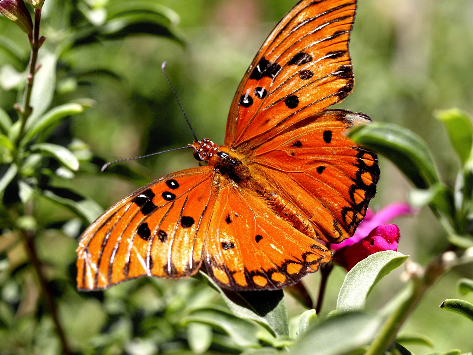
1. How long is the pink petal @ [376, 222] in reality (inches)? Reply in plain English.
Along its longest axis, the pink petal @ [376, 222] measures 0.7 in.
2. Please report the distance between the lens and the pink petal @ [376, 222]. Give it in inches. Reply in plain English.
Measured from the camera, the pink petal @ [376, 222] is 5.0 in away.
